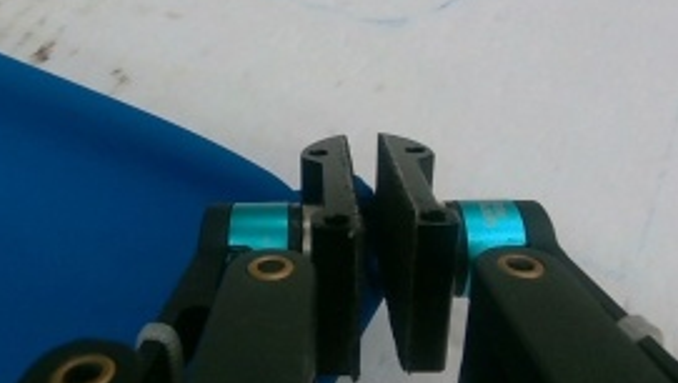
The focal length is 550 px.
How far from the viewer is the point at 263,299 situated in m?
0.066

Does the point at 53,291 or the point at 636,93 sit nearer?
the point at 53,291

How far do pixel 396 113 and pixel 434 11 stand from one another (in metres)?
0.045

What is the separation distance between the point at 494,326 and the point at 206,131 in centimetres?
11.5

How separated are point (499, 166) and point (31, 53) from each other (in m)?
0.157

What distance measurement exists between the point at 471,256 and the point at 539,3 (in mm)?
130

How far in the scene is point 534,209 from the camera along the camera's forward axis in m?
0.087

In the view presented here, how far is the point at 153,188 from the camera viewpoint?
0.475 feet

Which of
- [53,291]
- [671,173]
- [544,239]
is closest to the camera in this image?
[544,239]

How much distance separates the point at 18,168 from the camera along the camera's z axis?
0.155 meters

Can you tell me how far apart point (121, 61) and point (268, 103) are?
55 millimetres

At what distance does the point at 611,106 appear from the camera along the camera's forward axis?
16.1 cm

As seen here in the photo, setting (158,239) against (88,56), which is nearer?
(158,239)

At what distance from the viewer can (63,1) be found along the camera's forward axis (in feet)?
0.631

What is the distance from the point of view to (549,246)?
83 mm

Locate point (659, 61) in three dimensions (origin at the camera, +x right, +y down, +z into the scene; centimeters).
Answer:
(9.6, -3.9, 16.9)

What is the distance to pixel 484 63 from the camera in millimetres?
170

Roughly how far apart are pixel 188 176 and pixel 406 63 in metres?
0.076

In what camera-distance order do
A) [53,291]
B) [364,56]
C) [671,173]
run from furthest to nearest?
1. [364,56]
2. [671,173]
3. [53,291]

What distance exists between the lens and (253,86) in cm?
16.8

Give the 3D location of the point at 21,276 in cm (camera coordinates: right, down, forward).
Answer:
(-7.8, 2.1, 12.9)

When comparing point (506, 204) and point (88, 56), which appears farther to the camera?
point (88, 56)

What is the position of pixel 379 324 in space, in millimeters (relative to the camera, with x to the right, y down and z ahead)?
(9, 29, 122)
